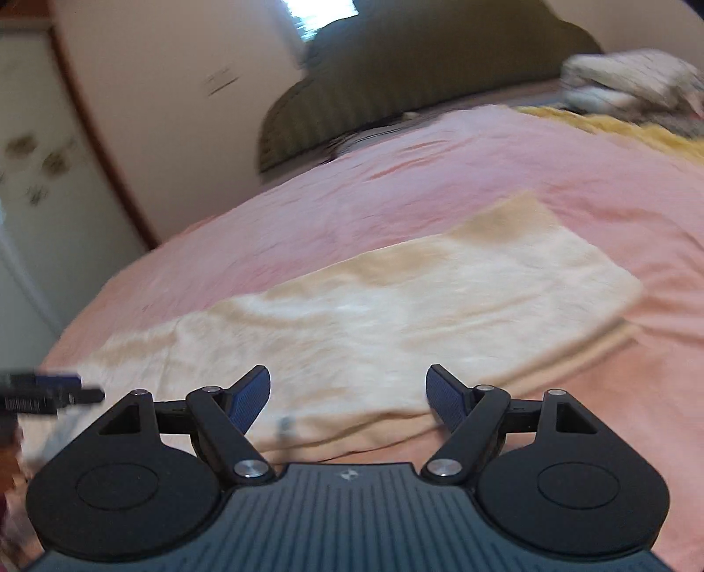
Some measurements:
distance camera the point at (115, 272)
1339 millimetres
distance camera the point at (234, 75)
1246 millimetres
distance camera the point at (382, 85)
1278 millimetres
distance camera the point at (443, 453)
62 millimetres
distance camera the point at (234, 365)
264 millimetres
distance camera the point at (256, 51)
1192 millimetres
